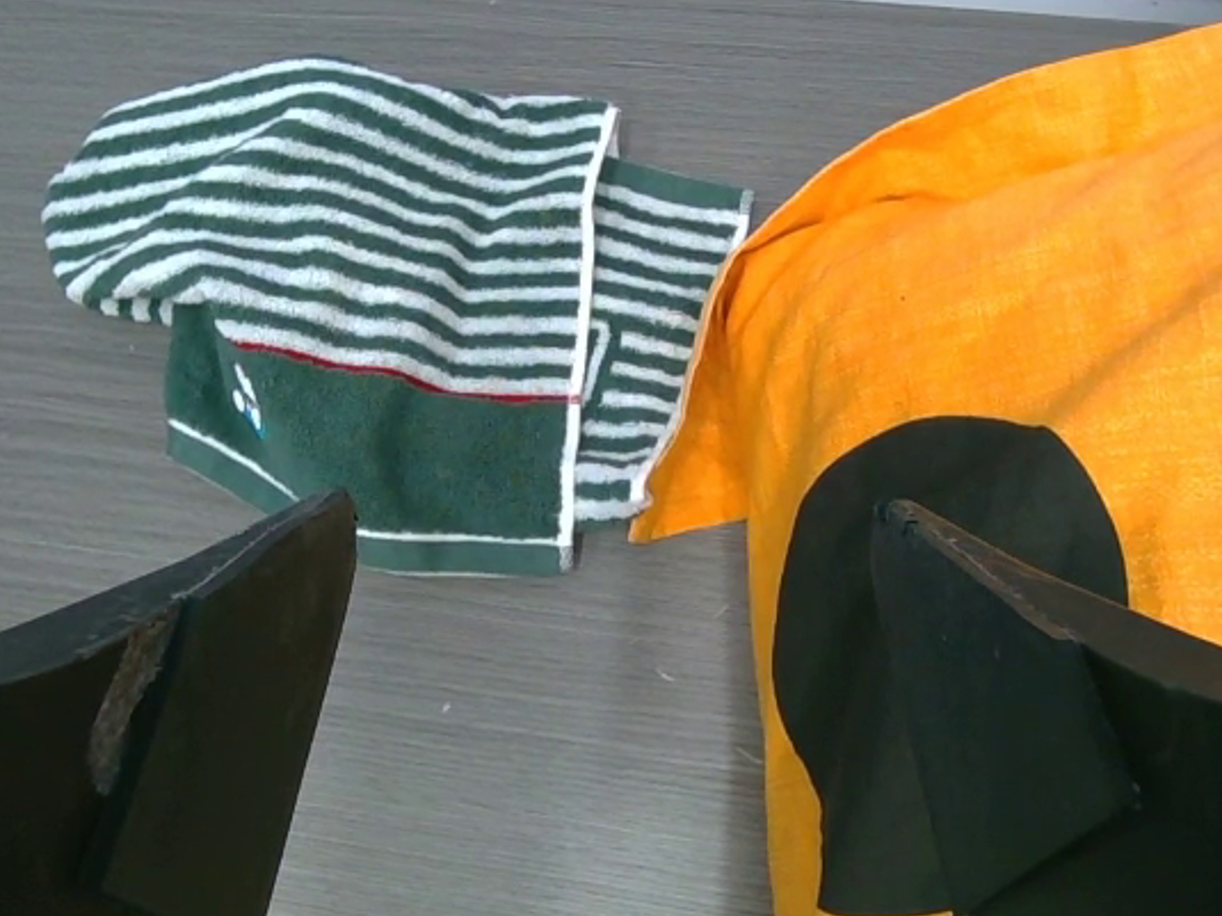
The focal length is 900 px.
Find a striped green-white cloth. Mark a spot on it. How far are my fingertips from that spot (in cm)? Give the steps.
Where the fingertips would meet: pixel (608, 518), depth ≈ 14.9 cm
Striped green-white cloth: pixel (430, 302), depth ≈ 41.8 cm
Forward = object depth − fingertip depth = 41.8 − 14.9 = 26.9 cm
Right of the fingertips ≈ -8.8 cm
Down from the fingertips ≈ -6.8 cm
Total distance = √(forward² + right² + down²) = √(26.9² + (-8.8)² + (-6.8)²) = 29.1 cm
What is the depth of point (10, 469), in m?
0.441
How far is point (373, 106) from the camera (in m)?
0.421
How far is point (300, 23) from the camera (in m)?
0.531
